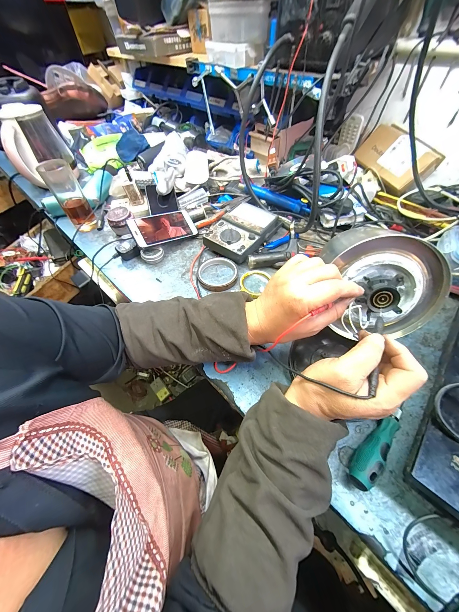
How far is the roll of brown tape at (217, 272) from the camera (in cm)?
49.2
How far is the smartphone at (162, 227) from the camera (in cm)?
54.5
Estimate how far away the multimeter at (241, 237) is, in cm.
54.9
